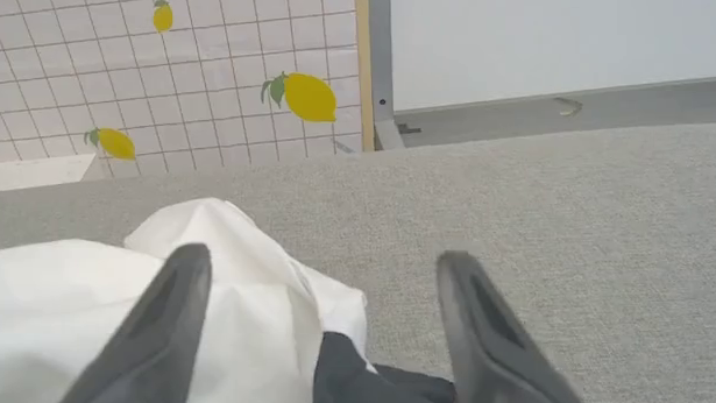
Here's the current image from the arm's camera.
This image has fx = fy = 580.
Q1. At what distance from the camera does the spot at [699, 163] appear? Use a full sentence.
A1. The picture puts the spot at [699, 163] at a depth of 0.414 metres.

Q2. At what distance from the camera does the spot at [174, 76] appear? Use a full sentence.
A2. The picture puts the spot at [174, 76] at a depth of 0.896 metres.

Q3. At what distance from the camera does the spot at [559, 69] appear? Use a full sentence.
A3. The picture puts the spot at [559, 69] at a depth of 1.155 metres.

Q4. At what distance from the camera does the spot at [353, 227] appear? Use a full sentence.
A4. The picture puts the spot at [353, 227] at a depth of 0.357 metres.

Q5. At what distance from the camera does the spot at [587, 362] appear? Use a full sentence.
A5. The picture puts the spot at [587, 362] at a depth of 0.262 metres.

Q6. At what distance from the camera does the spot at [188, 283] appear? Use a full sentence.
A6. The picture puts the spot at [188, 283] at a depth of 0.091 metres.

